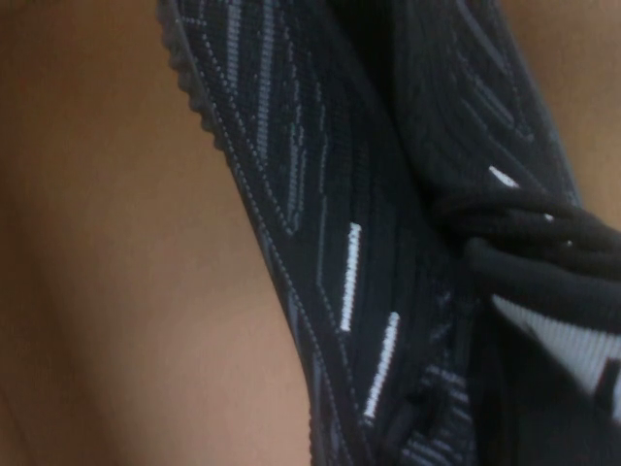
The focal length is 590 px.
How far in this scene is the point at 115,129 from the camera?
0.823 feet

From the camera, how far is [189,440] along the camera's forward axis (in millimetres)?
261

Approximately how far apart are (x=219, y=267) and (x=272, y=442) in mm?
84

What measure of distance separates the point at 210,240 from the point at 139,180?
0.040m

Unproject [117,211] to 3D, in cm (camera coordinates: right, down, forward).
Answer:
(-8.1, -1.5, 25.2)

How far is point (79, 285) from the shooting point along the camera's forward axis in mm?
248

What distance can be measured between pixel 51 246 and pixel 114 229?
0.025 metres

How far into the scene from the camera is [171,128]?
0.844 feet

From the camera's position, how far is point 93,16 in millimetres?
245

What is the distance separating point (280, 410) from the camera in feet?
0.893

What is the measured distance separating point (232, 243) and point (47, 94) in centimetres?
9.7

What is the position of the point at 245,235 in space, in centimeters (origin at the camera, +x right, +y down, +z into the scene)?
(-2.8, -0.5, 26.7)

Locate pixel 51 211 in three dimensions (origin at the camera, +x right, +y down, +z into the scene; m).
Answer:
(-0.106, -0.014, 0.244)

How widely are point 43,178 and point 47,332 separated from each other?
63mm

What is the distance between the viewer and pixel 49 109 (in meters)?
0.242

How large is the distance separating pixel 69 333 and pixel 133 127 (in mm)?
91

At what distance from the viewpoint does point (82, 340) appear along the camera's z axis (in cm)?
24.8

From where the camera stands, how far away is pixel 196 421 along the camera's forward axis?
262mm
